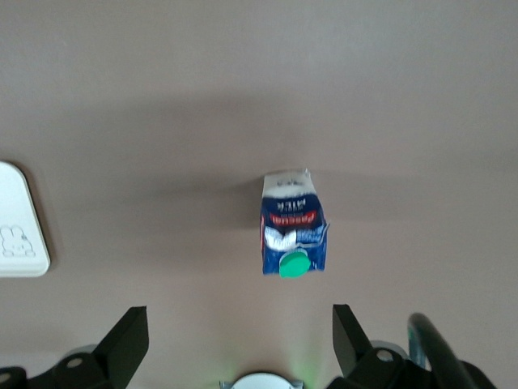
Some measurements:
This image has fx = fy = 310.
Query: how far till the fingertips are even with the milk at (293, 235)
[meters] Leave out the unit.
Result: 0.16
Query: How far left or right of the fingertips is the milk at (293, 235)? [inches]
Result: right by 2
